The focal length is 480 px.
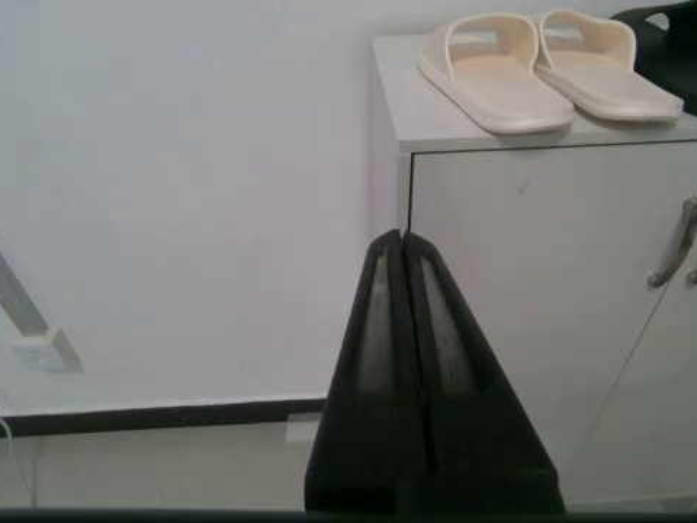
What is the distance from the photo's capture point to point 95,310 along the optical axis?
677 millimetres

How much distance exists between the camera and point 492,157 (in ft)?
0.931

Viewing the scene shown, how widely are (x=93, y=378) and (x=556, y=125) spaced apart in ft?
2.562

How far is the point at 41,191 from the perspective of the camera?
1.834 feet

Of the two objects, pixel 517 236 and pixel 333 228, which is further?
pixel 333 228

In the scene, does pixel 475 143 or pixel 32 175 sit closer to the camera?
pixel 475 143

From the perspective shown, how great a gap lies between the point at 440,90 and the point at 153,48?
1.010 ft

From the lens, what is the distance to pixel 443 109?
12.04 inches

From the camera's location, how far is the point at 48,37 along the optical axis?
46.2cm

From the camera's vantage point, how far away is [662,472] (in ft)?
1.961

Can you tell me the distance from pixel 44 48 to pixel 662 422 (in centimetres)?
75.8

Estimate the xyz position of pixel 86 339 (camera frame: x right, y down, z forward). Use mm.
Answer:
(-396, 117, 714)

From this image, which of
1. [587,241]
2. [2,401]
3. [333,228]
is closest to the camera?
[587,241]

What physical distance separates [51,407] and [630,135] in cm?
92.4

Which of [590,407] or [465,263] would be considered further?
[590,407]

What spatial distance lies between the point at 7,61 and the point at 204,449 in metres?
0.639

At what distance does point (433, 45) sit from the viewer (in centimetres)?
33.6

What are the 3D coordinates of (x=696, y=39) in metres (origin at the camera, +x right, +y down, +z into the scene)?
(0.265, -0.169, 0.350)

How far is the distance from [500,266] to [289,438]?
2.036ft

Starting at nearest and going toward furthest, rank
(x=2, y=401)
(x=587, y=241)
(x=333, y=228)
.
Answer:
1. (x=587, y=241)
2. (x=333, y=228)
3. (x=2, y=401)

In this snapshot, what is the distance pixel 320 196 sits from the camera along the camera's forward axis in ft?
1.904

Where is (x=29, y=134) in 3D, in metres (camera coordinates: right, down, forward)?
(-0.347, -0.138, 0.518)

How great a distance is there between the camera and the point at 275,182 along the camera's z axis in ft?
1.856
